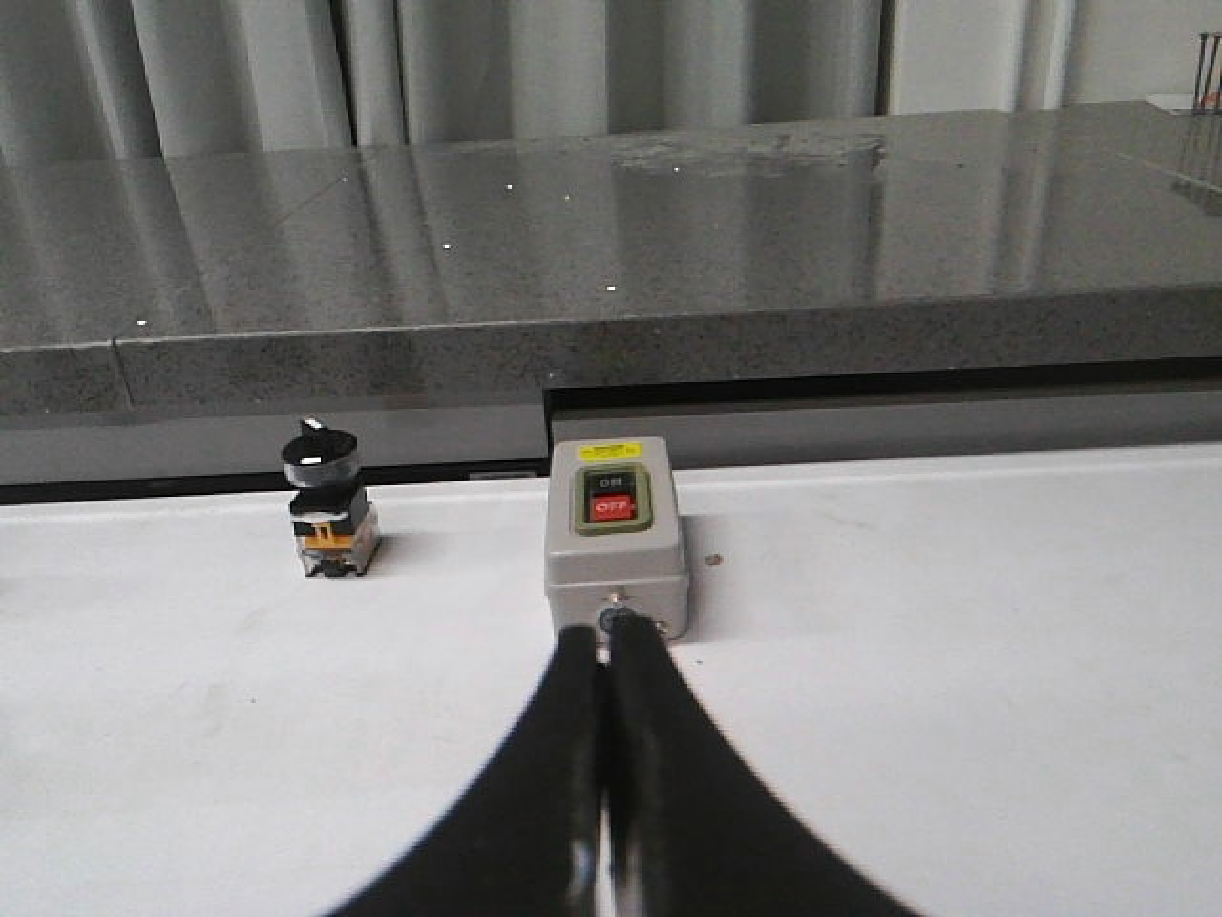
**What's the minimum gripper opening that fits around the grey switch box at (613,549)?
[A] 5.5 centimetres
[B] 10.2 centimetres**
[A]

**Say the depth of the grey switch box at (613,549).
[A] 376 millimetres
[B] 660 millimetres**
[A]

